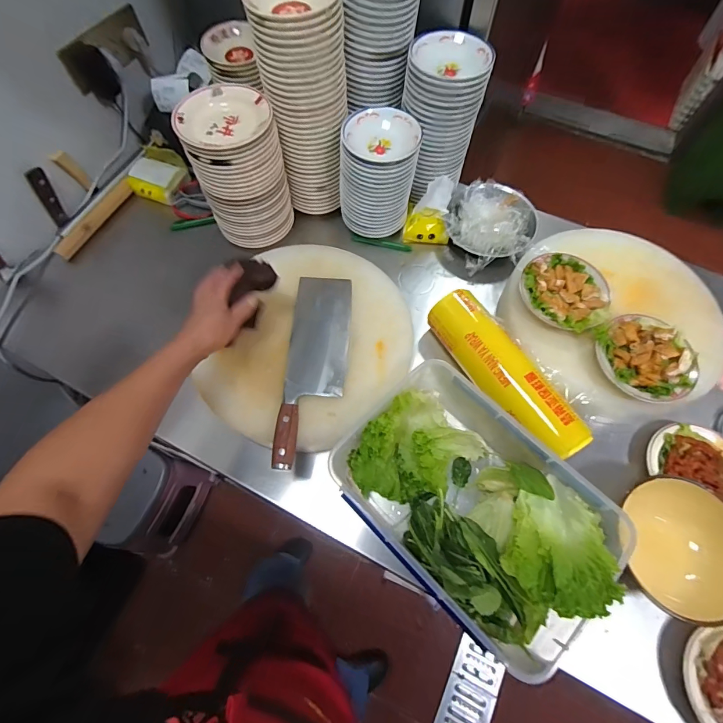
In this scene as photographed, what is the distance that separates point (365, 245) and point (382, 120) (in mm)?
225

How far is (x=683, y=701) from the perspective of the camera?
47.9 cm

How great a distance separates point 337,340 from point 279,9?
0.46 meters

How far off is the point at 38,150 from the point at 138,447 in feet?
2.06

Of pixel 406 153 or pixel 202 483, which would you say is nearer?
pixel 406 153

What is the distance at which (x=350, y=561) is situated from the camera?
115.8 cm

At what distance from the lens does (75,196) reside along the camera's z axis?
28.74 inches

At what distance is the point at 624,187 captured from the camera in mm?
1651

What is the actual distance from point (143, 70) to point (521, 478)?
3.255ft

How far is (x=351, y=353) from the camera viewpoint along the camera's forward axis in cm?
62.0

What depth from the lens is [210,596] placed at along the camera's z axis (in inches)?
43.28

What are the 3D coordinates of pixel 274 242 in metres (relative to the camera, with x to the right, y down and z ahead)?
(-0.181, -0.247, 0.800)

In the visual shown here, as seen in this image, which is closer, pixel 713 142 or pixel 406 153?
pixel 406 153

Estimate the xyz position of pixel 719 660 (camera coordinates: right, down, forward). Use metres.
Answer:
(0.450, 0.375, 0.486)

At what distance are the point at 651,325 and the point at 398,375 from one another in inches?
15.76

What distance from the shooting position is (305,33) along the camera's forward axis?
1.755ft

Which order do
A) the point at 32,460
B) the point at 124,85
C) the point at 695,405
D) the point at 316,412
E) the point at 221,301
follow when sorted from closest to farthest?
the point at 32,460 → the point at 221,301 → the point at 316,412 → the point at 695,405 → the point at 124,85

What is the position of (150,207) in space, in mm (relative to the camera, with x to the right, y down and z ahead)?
(-443, -323, 814)

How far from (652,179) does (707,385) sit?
1466 mm

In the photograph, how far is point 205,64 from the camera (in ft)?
2.50

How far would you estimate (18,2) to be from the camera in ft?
1.88

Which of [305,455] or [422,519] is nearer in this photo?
[422,519]

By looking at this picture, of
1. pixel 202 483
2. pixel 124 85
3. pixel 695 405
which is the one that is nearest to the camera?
pixel 695 405
